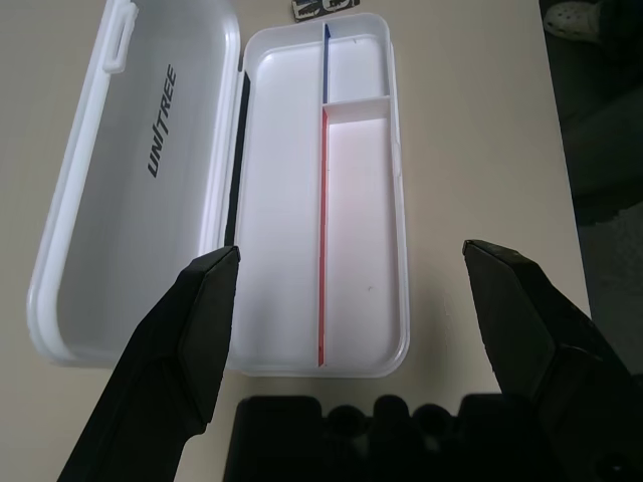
1. So how far away from us is point (265, 267) in this picture (centimetres)? A rough figure will do. Don't use digits.
twenty centimetres
2. Is point (136, 32) farther from the camera than point (302, 167), or is it the other way around?
point (302, 167)
3. Let me know the depth of point (69, 380). Measure in centimetres. A rough figure will do. Don't use digits.
nineteen centimetres
4. How far does the camera sit from point (354, 134) (centimetres)? A rough figure will do. Don't use digits.
twenty-two centimetres
5. How far is point (69, 380) located from point (302, 167) (centimetres)? A rough figure will do. Don't use digits.
sixteen centimetres
